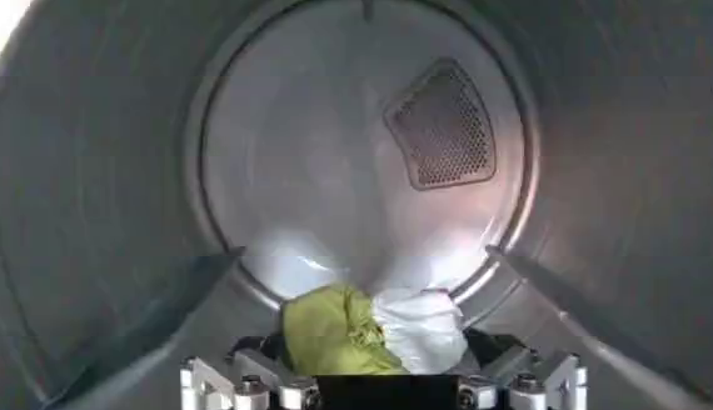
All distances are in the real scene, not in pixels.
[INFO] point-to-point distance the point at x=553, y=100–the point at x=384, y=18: 3.0 cm
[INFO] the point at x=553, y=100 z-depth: 6.3 cm
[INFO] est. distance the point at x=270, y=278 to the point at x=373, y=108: 3.6 cm
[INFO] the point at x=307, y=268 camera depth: 7.7 cm
